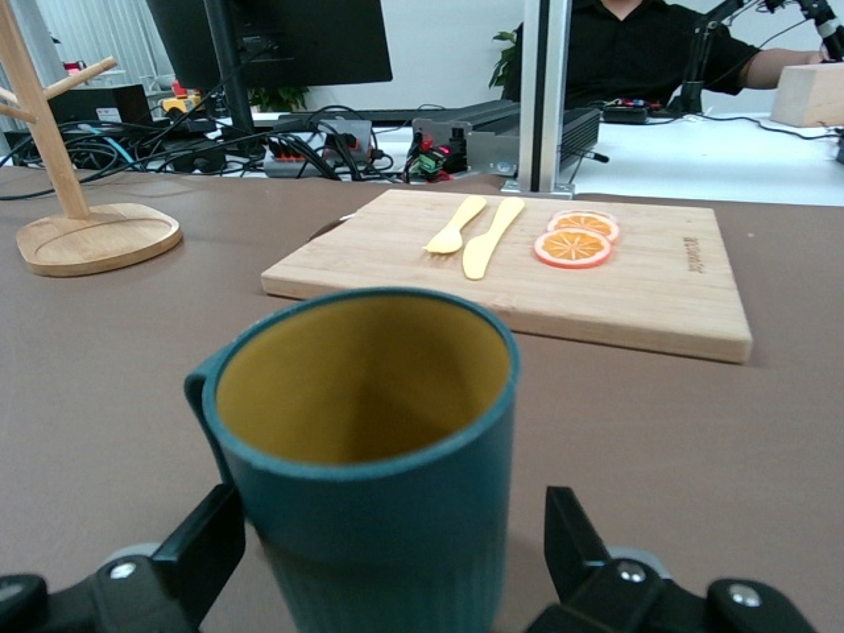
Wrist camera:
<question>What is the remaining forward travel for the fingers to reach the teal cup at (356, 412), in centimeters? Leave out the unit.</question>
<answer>1.9</answer>
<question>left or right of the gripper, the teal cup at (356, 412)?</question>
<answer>left</answer>
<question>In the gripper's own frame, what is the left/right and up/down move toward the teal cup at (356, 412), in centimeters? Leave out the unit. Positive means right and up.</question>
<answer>(-1.4, 2.9)</answer>
